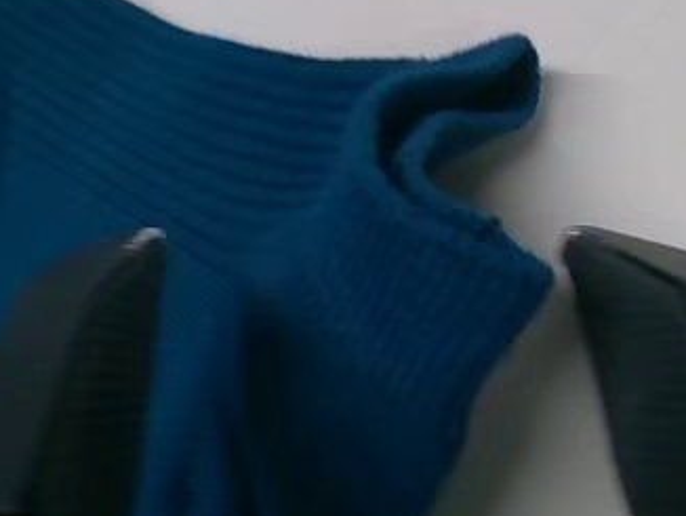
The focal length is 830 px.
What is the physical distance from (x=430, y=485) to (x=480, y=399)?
11 mm

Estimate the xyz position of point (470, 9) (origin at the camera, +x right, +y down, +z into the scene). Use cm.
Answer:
(2.0, -3.9, 12.7)

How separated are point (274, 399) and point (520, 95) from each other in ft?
0.17

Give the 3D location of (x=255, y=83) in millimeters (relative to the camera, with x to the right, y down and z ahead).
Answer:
(-15, -29, 136)

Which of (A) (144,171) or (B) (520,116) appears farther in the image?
(A) (144,171)

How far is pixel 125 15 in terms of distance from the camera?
0.16m

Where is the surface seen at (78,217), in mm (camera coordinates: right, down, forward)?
(-47, -7, 145)

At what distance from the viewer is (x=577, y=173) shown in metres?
0.11

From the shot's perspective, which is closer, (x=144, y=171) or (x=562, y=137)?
(x=562, y=137)

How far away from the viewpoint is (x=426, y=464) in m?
0.10

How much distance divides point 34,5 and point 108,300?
4.33 inches

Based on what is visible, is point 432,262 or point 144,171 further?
point 144,171

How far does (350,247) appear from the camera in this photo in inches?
4.04

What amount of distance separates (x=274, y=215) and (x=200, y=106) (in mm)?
30

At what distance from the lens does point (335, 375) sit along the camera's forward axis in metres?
0.10

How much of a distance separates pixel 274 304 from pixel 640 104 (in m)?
0.06

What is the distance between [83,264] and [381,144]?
4.3 cm

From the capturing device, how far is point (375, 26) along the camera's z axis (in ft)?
0.44

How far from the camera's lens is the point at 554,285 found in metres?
0.10

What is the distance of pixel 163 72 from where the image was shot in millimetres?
147

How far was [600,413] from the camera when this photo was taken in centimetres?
9.6
